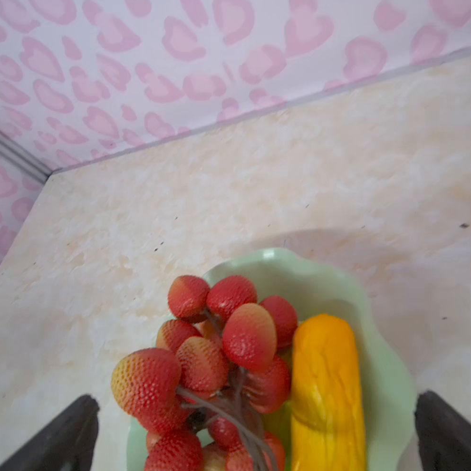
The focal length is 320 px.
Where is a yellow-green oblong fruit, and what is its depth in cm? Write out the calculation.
Position in the image: (328, 417)
Endpoints: (292, 413), (363, 414)
Size in pixels = √((363 − 292)² + (414 − 413)²) = 71 px
Actual size ≈ 4.5 cm
Depth = focal length × actual size / size in pixels = 320 × 4.5 / 71 = 20.3 cm
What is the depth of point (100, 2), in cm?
44.2
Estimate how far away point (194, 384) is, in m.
0.199
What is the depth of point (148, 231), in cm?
49.1
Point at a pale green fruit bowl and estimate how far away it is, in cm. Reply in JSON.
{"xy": [319, 289], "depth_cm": 26.4}
